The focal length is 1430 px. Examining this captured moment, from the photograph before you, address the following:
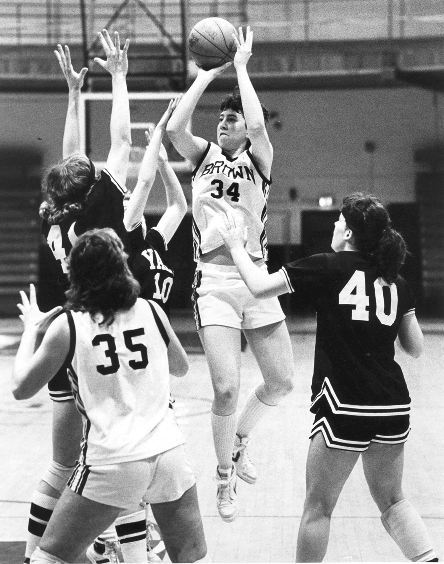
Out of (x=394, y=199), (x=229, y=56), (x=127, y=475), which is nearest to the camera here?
(x=127, y=475)

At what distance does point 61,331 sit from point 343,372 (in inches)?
54.8

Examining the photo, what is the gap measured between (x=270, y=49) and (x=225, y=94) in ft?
9.72

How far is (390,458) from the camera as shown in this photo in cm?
558

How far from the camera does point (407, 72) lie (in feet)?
71.3

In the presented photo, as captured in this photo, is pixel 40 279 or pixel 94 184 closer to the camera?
pixel 94 184

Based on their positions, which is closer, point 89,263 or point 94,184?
point 89,263

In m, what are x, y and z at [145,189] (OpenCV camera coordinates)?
(-0.37, -0.45, 6.93)

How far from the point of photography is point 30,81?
26984mm

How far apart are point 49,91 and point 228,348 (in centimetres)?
2023

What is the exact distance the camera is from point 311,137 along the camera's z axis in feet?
89.8

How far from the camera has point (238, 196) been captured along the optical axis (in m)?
7.36

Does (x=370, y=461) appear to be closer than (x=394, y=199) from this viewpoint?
Yes

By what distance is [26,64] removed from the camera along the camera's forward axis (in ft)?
91.7

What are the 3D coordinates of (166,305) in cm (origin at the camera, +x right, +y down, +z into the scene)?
(-27, 12, 698)

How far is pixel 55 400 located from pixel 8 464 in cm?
440

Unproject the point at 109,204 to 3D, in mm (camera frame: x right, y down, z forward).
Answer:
(-503, -347, 6418)

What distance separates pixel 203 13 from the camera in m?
28.0

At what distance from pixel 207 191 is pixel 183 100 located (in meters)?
0.61

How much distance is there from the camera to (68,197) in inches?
242

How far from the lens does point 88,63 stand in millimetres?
19281

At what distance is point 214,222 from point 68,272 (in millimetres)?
2469

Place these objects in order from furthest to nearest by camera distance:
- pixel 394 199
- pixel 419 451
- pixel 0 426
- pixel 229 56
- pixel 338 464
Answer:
1. pixel 394 199
2. pixel 0 426
3. pixel 419 451
4. pixel 229 56
5. pixel 338 464
